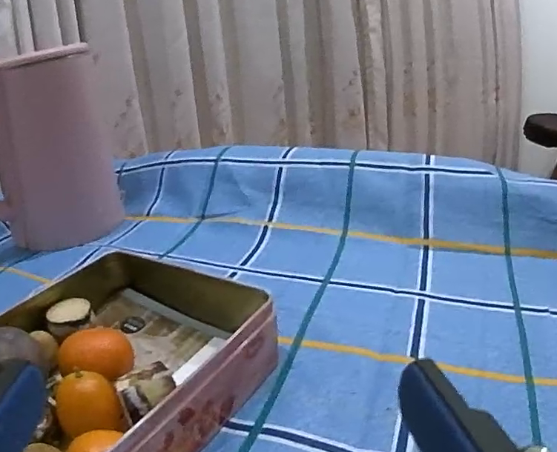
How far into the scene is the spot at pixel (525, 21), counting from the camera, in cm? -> 210.2 centimeters
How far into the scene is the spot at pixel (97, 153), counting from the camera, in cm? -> 46.1 centimeters
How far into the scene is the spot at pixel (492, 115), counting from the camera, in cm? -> 214.4 centimeters
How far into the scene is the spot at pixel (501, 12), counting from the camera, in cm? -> 198.4 centimeters
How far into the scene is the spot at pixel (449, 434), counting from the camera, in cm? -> 8.7 centimeters
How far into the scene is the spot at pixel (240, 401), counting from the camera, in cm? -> 24.2 centimeters
